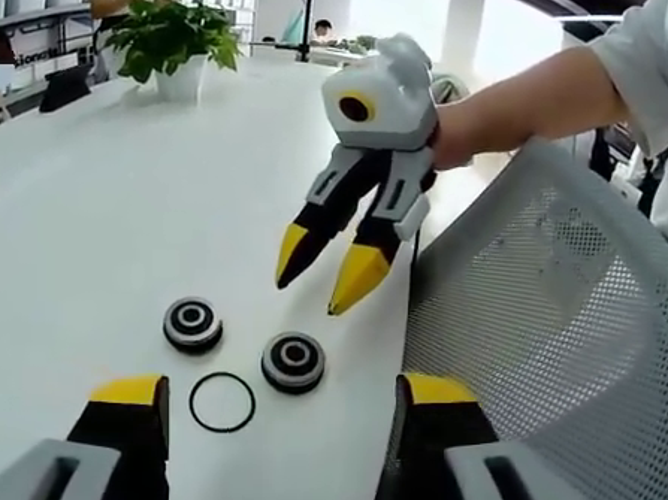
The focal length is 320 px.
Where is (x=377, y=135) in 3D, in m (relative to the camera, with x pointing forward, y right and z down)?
(0.220, 0.033, -0.084)

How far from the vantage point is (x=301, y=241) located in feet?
0.753

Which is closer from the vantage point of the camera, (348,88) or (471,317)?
(348,88)

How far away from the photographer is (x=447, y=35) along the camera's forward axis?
3866 mm

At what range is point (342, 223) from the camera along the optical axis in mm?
255

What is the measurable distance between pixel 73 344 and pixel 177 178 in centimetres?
27.0

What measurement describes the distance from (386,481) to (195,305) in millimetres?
181

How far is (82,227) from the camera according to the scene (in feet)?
0.894

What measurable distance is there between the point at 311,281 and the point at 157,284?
0.451 feet

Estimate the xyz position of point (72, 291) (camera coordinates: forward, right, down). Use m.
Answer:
(0.209, -0.230, 0.041)

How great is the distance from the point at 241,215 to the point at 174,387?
20.9 centimetres

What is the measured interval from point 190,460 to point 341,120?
25.2 cm

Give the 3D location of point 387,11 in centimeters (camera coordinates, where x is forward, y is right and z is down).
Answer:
(382.7, 95.6, -364.5)

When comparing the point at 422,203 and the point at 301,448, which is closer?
the point at 301,448

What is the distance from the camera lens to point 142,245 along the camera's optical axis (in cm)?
27.4

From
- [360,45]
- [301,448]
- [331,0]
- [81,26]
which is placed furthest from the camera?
[331,0]

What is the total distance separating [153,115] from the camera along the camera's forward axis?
1.928 ft

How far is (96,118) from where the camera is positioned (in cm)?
55.5

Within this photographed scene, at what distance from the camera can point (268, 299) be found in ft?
0.843

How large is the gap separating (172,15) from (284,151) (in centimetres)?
51.1

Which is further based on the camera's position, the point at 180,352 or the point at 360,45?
the point at 360,45

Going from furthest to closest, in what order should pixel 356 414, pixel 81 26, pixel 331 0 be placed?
1. pixel 331 0
2. pixel 81 26
3. pixel 356 414

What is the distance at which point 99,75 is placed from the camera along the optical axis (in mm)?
974
